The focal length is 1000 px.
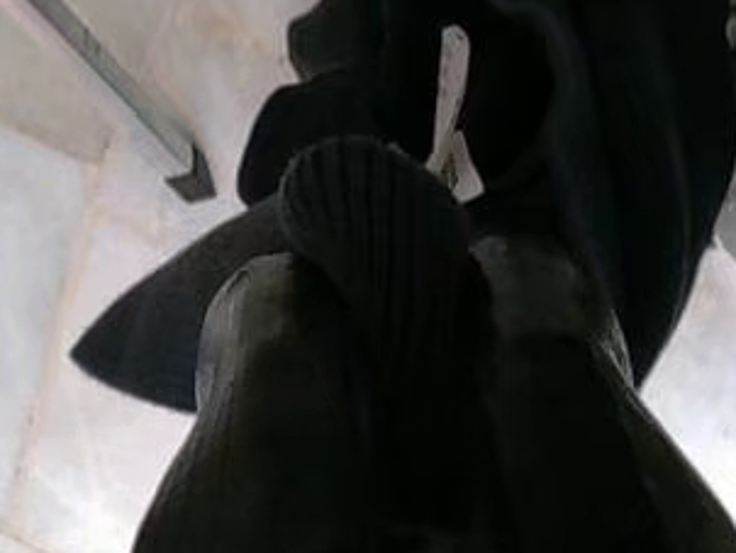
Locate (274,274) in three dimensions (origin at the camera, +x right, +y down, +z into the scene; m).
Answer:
(-0.007, 0.000, 0.078)

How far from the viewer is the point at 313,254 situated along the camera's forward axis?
0.078 m

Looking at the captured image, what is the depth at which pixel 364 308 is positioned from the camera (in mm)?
76

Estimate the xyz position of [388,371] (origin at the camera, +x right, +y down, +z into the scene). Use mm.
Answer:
(2, 7, 74)

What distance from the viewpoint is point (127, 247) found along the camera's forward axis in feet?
2.250

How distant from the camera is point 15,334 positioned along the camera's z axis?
0.722 m

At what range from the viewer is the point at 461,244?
8.1cm

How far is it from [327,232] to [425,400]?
15 millimetres

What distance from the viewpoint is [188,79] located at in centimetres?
64.4

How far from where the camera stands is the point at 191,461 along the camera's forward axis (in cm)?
6.9

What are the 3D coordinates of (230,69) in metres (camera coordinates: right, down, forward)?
(-0.090, -0.136, 0.636)

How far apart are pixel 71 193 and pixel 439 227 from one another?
641 millimetres

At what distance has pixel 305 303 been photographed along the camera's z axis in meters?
0.075

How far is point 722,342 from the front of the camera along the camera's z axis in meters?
0.630
